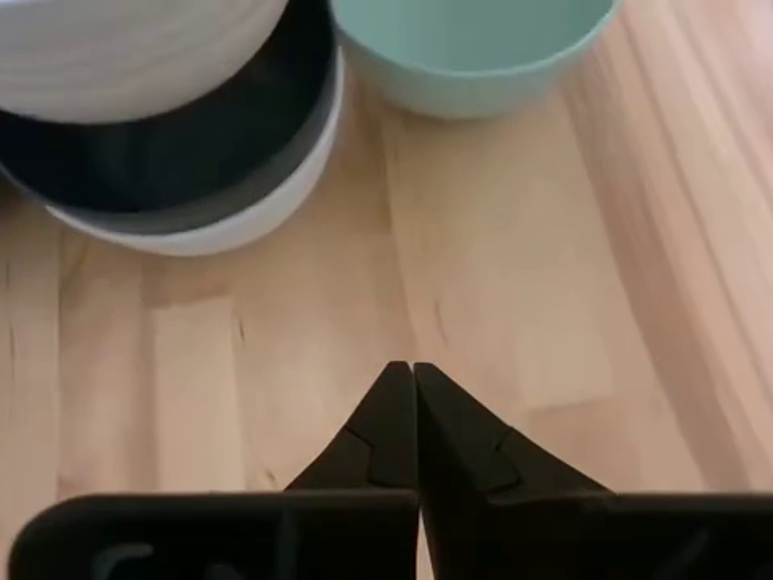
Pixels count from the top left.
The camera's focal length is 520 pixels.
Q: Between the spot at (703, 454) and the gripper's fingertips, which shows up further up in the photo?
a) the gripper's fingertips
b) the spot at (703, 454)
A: a
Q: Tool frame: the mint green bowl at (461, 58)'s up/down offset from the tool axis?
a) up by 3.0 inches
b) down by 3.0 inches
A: a
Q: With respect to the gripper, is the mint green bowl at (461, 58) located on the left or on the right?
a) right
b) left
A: a
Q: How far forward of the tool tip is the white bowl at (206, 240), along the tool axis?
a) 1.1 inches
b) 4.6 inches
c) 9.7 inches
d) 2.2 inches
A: b
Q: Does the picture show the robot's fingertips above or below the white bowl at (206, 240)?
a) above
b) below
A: b
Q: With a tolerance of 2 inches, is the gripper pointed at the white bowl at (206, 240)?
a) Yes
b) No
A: b
